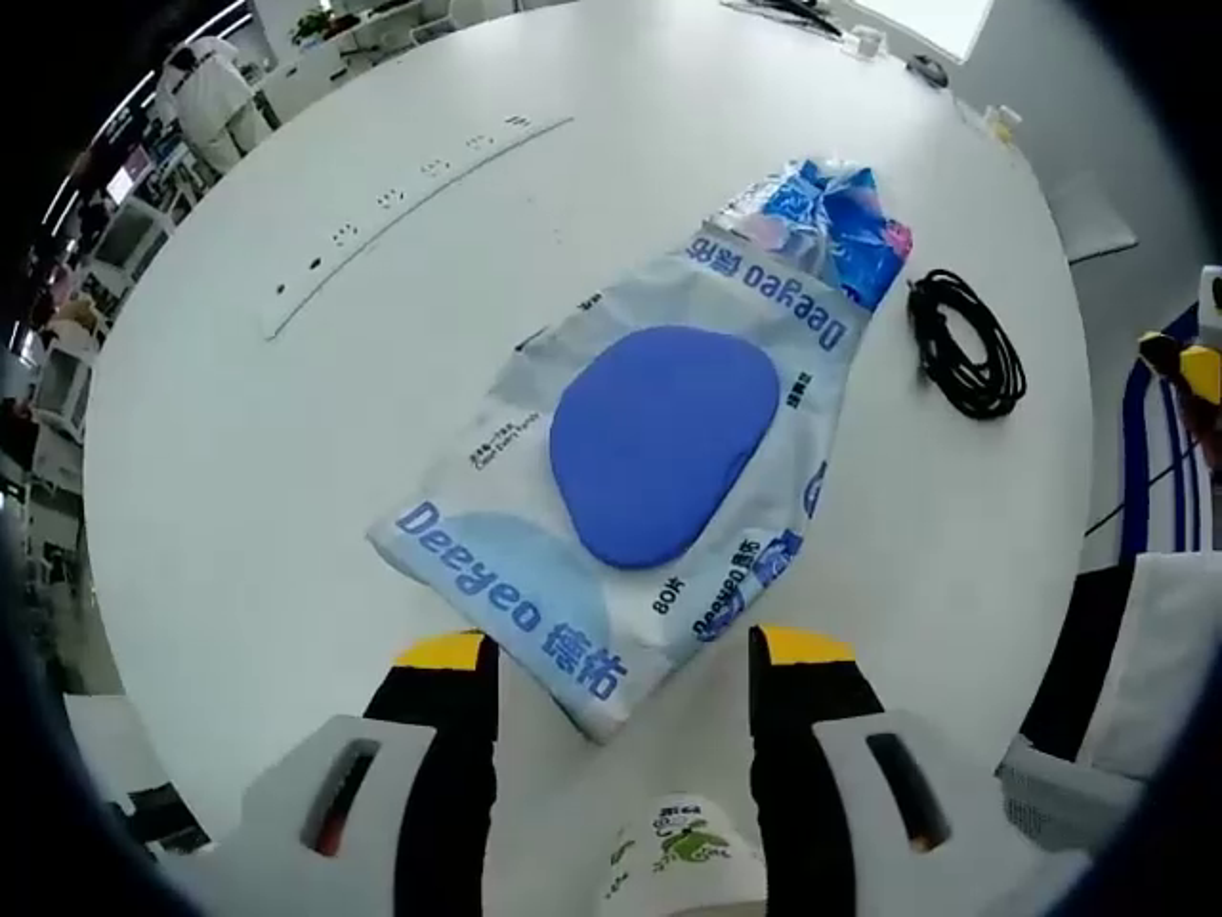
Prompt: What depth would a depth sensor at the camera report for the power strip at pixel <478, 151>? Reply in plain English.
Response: Roughly 22.9 centimetres.

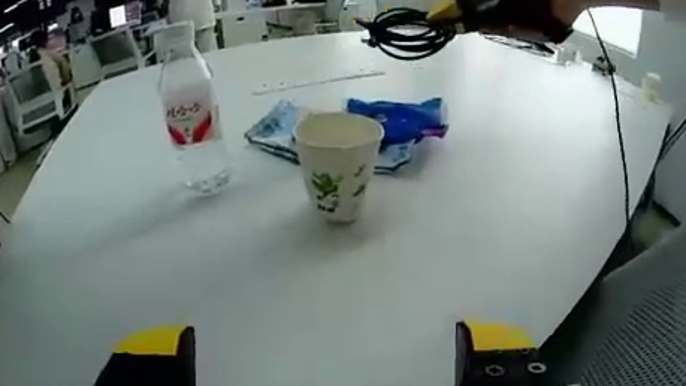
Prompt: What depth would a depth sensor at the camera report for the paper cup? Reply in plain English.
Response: Roughly 27.9 centimetres.

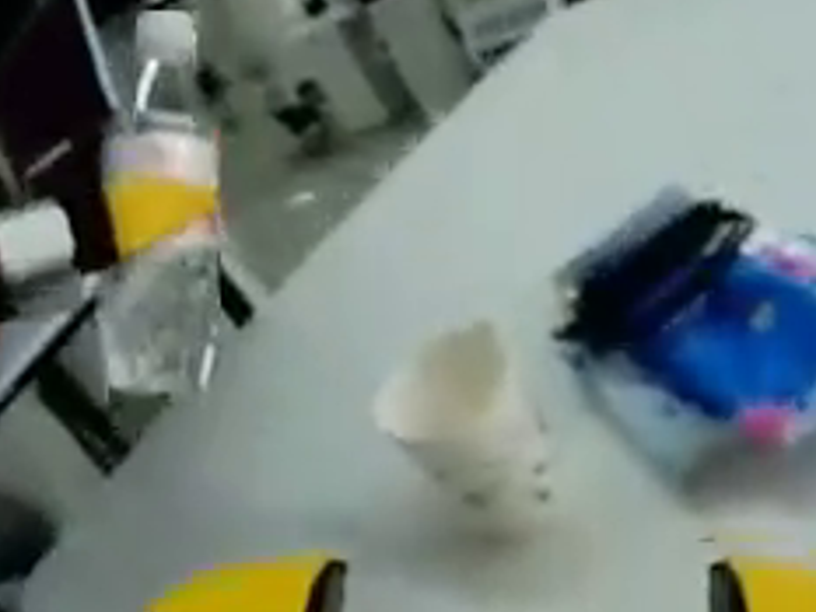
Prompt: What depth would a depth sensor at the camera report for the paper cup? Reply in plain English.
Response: Roughly 29.0 centimetres.

